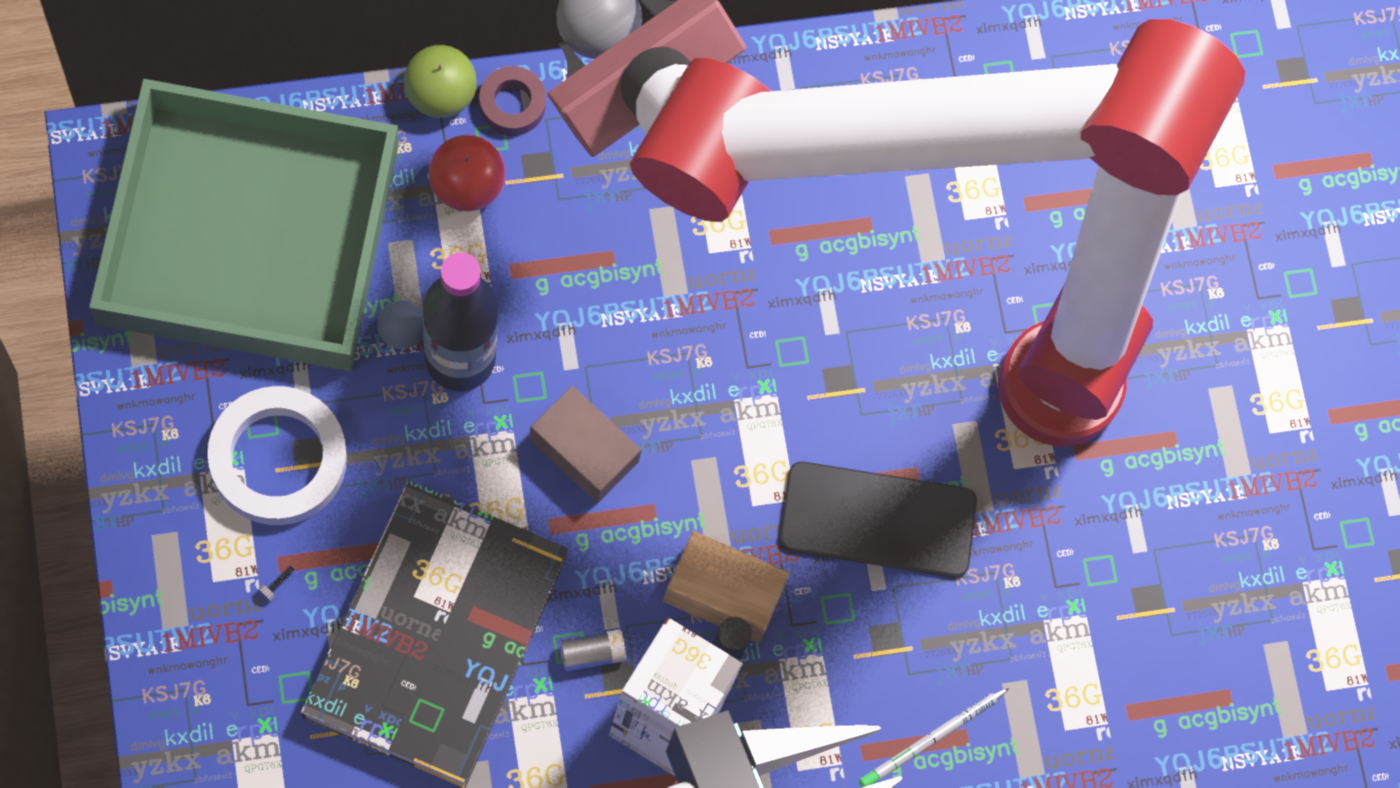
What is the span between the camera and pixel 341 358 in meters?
2.490

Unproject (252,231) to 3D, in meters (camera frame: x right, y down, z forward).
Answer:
(-0.379, -0.138, 2.546)

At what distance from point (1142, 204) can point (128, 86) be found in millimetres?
1309

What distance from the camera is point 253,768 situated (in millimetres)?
2425

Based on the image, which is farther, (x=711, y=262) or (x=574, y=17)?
(x=711, y=262)

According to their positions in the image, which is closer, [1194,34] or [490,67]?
[1194,34]

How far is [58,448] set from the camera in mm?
3268

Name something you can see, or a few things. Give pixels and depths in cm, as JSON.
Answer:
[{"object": "battery", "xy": [592, 650], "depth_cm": 244.7}, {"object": "bolt", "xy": [275, 584], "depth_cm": 245.8}]

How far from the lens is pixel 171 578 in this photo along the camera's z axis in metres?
2.462

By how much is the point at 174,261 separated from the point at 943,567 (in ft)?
2.280

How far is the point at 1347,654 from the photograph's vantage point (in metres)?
2.522

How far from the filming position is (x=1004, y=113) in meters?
2.021

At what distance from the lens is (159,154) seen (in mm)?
2559

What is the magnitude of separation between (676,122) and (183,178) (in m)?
0.607

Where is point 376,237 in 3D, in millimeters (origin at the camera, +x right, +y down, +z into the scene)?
(-272, -131, 2526)

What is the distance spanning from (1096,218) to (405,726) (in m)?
0.702

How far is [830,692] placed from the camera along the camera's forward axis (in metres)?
2.479

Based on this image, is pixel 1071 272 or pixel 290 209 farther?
pixel 290 209
